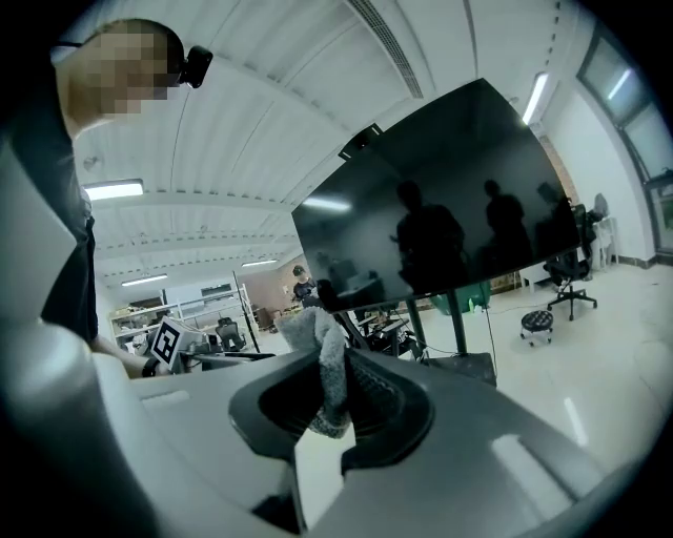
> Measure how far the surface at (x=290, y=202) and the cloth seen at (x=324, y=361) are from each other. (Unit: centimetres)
Roughly 334.5 centimetres in a straight line.
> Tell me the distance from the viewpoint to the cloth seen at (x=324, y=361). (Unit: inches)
3.5 inches, roughly.
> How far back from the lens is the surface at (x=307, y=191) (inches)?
Looks like 110.4 inches.
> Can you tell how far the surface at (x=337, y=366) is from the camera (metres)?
It's roughly 0.089 metres from the lens.
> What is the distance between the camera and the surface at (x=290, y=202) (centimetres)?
296.7 centimetres, roughly.
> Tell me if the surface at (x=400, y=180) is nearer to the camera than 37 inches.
Yes
